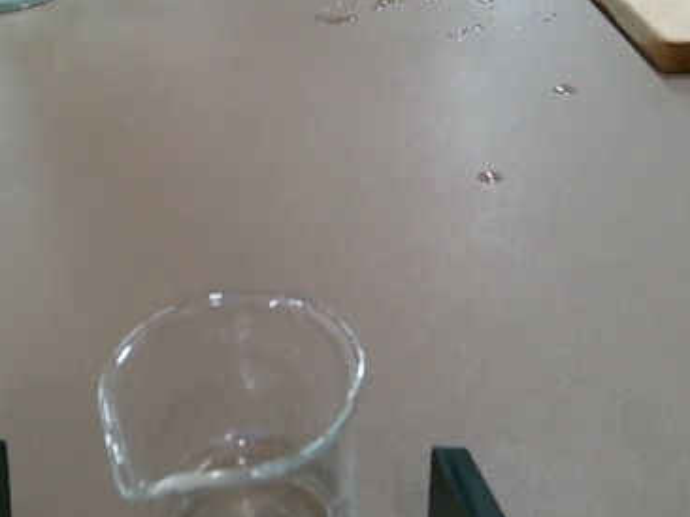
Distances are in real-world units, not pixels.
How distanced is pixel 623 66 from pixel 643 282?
193 millimetres

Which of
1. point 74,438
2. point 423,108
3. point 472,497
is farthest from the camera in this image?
point 423,108

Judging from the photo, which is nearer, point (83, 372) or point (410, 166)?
point (83, 372)

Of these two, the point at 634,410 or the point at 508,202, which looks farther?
the point at 508,202

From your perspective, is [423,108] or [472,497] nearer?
[472,497]

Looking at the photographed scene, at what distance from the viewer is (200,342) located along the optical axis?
0.734 ft

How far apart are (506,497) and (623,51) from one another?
310 millimetres

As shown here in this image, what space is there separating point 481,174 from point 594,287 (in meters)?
0.080

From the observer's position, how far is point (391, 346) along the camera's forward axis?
224 millimetres

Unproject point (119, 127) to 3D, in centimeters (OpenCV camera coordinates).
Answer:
(-11.4, -6.6, 35.7)

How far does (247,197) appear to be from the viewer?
0.975 ft

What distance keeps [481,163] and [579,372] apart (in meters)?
0.124

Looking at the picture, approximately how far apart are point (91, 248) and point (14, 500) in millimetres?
112

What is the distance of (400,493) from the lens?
182 millimetres

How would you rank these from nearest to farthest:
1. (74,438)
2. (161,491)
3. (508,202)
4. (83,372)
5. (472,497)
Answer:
(472,497)
(161,491)
(74,438)
(83,372)
(508,202)

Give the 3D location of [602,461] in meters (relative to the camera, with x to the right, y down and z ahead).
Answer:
(0.062, 0.049, 0.189)

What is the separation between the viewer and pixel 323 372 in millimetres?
215

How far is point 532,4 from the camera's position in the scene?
1.611ft

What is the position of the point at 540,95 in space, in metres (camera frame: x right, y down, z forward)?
(0.097, -0.082, 0.369)

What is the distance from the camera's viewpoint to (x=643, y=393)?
0.208 meters

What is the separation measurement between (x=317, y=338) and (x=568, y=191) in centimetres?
12.7

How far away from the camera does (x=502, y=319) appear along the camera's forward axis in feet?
0.764

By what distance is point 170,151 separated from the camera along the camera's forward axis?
0.332 metres
